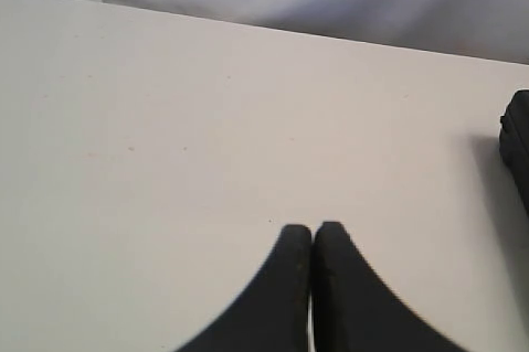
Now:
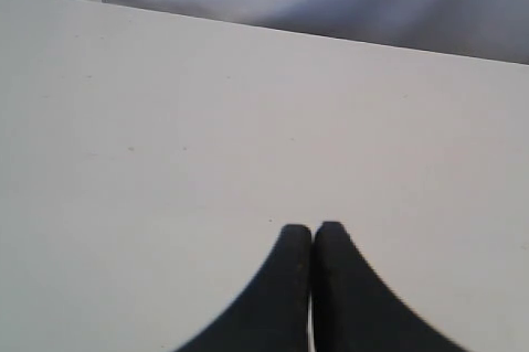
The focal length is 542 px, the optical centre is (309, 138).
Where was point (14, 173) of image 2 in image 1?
[14, 173]
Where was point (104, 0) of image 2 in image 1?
[104, 0]
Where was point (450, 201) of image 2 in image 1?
[448, 201]
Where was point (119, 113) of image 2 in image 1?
[119, 113]
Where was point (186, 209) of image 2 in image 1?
[185, 209]
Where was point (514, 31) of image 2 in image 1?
[513, 31]
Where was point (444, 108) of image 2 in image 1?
[443, 108]
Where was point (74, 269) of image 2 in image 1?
[73, 269]
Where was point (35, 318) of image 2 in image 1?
[35, 317]
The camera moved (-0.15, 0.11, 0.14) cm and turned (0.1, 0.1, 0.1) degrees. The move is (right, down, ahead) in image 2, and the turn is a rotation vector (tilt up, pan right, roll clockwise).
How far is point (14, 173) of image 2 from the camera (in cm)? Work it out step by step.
Same point in image 1: (14, 173)
Lens distortion: small
With the camera's turn undone = (14, 173) rotated by (-0.1, -0.1, -0.1) degrees = (13, 175)
Parallax in y = 175 - 173 = 2 px, too small to triangulate
Depth ~ 40.4 cm
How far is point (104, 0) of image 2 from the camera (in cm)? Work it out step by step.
Same point in image 1: (104, 0)
Lens distortion: small
With the camera's turn undone = (104, 0) rotated by (-0.1, -0.1, -0.1) degrees = (103, 1)
Parallax in x = 103 - 104 = -1 px, too small to triangulate
Depth ~ 82.2 cm
